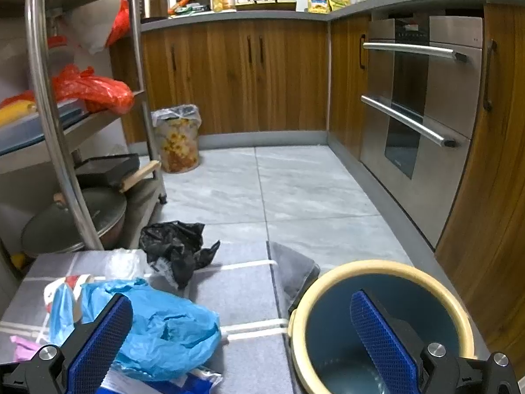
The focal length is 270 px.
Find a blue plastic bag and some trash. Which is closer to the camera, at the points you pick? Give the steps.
Blue plastic bag: at (174, 334), depth ≈ 25.8 cm
Trash: at (174, 248), depth ≈ 36.3 cm
Depths: 25.8 < 36.3
Closer to the camera: blue plastic bag
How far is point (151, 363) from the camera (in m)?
0.223
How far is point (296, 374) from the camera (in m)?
0.280
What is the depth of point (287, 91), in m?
1.366
